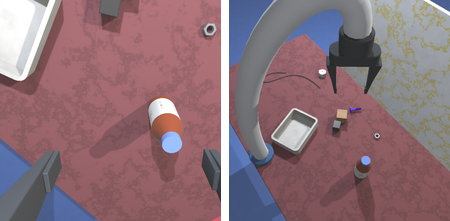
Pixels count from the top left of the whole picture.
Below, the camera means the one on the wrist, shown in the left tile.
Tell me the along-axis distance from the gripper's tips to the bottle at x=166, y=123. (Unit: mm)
approx. 234 mm
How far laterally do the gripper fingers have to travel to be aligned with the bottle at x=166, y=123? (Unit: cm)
right by 5.3 cm
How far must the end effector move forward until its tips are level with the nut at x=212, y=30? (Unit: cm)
approx. 33.2 cm
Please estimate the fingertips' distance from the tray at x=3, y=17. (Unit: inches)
approx. 15.6 in
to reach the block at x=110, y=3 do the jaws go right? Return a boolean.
false
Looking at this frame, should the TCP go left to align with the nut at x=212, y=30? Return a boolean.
false
